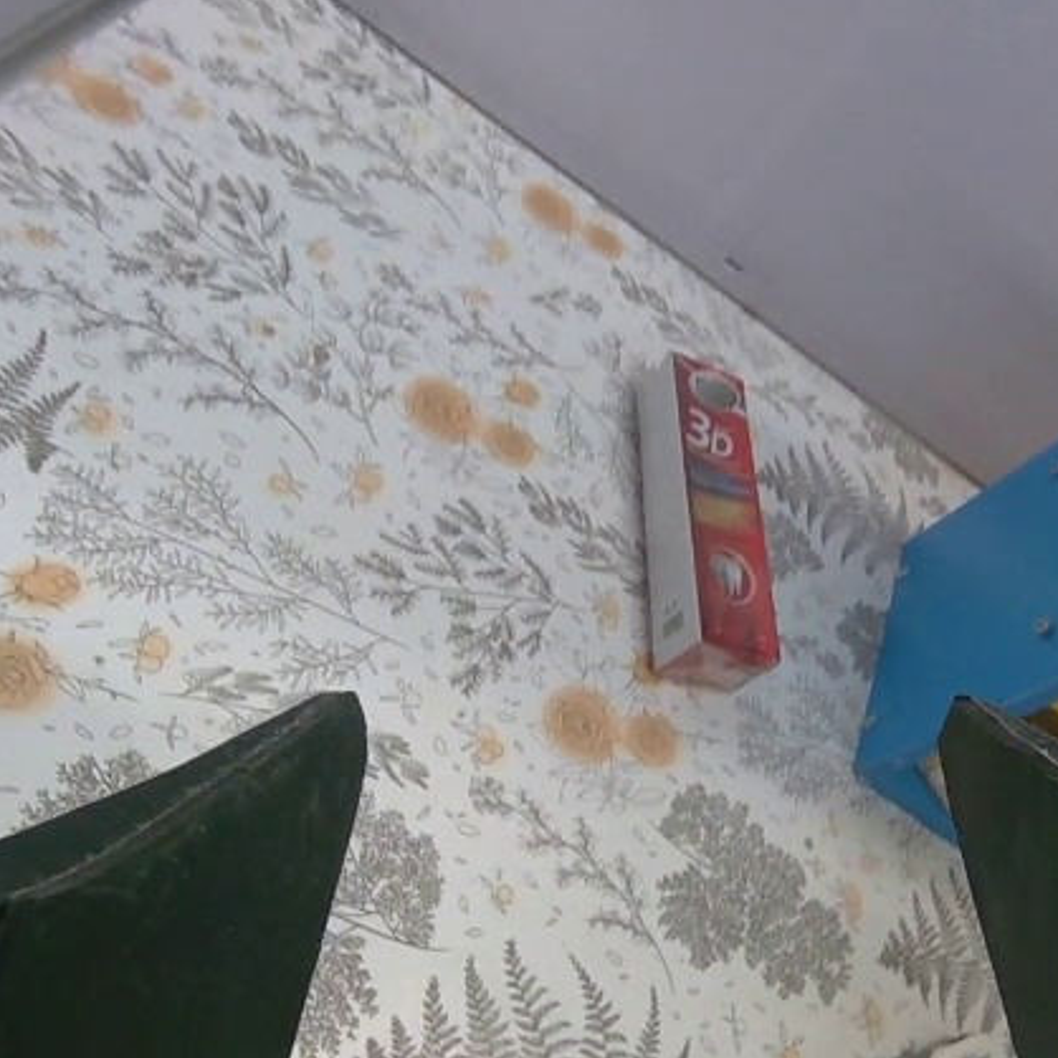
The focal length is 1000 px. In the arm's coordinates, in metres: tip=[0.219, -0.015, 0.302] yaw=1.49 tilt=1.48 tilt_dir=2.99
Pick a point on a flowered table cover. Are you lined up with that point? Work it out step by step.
Flowered table cover: at (259, 353)
Spot straight below the gripper: (204, 1017)
Gap right in the image ≈ -0.049 m, after correcting for the viewing angle (in raw pixels, the point is right of the landing spot)
Gap up in the image ≈ 0.295 m
Image right, in the arm's axes = (cos(yaw), sin(yaw)) = (cos(1.49), sin(1.49)) = (0.081, 0.997)
Image up, in the arm's axes = (-sin(yaw), cos(yaw)) = (-0.997, 0.081)
Move = gap right × image right + gap up × image up = -0.049 × (0.081, 0.997) + 0.295 × (-0.997, 0.081) = (-0.298, -0.025) m
Target = tip + move = (0.219, -0.015) + (-0.298, -0.025) = (-0.079, -0.040) m
Length of the move = √((-0.298)² + (-0.025)²) = 0.299 m
Lined up (within 0.02 m)? 0.299 ≥ 0.02, so no
